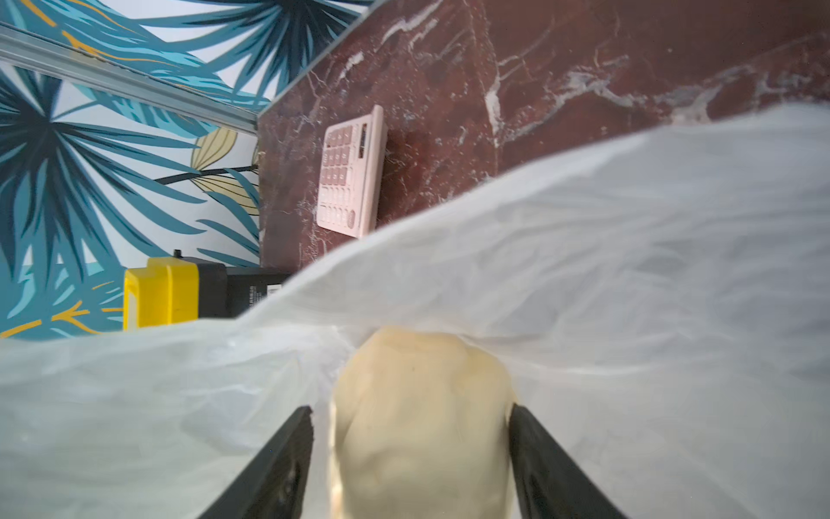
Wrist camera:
Would the cream pear need a longer hook than the pink calculator to pull it in to the camera?
No.
If a loop walks image rows from top to bottom, which of the cream pear or the pink calculator does it hit last?
The cream pear.
If the camera focused exactly on the pink calculator, would the cream pear be blurred because it lies behind the focus or in front of the focus?
In front of the focus.
If the picture stays fixed, which way must the frame move to put the yellow-and-black box @ (170, 291) in the centre, left or right?
Left.
